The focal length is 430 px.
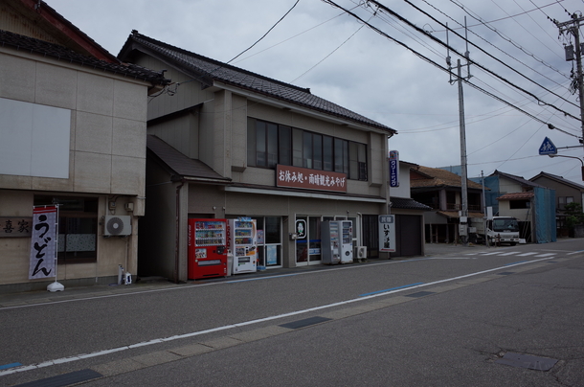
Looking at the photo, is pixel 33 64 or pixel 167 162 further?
pixel 167 162

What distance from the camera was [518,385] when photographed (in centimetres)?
473

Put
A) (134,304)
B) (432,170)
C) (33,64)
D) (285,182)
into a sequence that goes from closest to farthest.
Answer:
(134,304) < (33,64) < (285,182) < (432,170)

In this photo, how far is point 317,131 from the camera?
20.0m

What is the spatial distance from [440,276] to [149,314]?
32.5ft

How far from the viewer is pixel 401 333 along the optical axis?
6.90 metres

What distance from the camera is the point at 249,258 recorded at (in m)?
15.8

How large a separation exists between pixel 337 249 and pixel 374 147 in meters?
6.48

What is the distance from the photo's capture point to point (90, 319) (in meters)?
8.21

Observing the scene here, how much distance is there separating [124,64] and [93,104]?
7.27ft

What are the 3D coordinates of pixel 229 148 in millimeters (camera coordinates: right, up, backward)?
(-2312, 1641, -15820)

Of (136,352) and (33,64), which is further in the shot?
(33,64)

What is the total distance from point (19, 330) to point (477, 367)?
23.6 ft

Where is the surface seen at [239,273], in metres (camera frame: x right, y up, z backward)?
(-1.90, -2.91, -15.63)

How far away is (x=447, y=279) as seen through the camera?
1377 cm

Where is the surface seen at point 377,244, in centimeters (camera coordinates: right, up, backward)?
(456, -273, -2286)

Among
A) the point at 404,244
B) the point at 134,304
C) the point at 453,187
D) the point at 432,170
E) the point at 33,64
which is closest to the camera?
the point at 134,304

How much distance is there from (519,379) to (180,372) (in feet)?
13.0

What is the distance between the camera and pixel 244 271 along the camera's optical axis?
15625 mm

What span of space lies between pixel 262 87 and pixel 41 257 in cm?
1090

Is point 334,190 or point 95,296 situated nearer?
point 95,296

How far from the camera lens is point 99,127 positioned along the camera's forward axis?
12789 mm

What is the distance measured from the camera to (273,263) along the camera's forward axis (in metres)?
17.9
